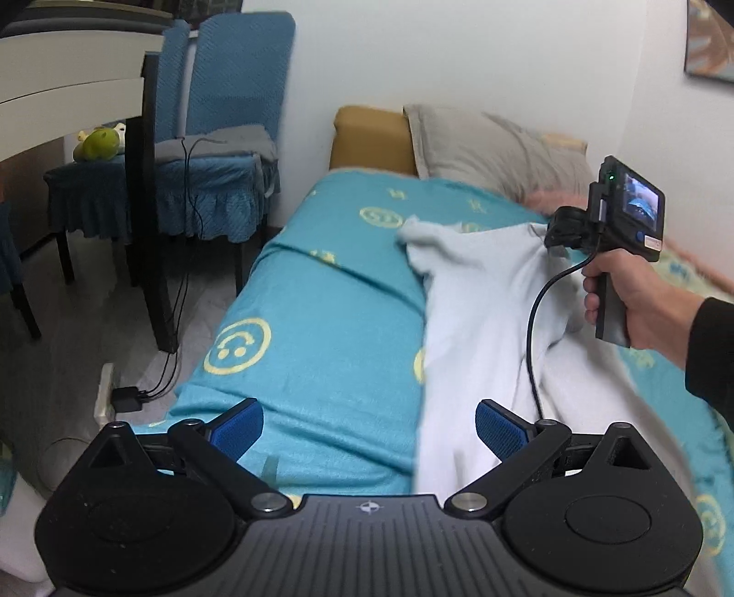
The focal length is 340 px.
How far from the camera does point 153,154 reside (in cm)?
48.7

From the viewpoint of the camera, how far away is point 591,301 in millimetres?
292

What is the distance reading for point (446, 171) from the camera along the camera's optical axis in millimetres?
864

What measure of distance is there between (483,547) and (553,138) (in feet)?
4.160

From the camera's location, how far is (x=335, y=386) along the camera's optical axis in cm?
25.6

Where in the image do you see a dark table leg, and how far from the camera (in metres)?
[152, 221], 0.557 metres

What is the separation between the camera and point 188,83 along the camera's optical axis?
882mm

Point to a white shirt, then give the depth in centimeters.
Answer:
[477,293], 36.1 centimeters

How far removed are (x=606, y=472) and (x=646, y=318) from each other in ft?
0.920

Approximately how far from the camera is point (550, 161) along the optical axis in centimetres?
89.2

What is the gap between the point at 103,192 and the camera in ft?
2.273

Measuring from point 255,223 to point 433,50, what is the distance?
821mm

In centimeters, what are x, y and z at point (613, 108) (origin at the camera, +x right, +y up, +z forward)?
(96.0, 84.0, 89.4)

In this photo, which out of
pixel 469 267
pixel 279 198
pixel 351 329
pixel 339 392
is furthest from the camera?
pixel 279 198

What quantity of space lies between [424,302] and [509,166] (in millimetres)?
757

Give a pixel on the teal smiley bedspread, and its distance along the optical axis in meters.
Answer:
[320,330], 0.312 meters

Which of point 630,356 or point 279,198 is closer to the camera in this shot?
point 630,356

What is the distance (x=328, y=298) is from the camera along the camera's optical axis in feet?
1.166

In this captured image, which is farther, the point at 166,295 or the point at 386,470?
the point at 166,295

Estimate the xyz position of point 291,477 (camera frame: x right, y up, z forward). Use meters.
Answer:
(-0.047, -0.093, 0.187)
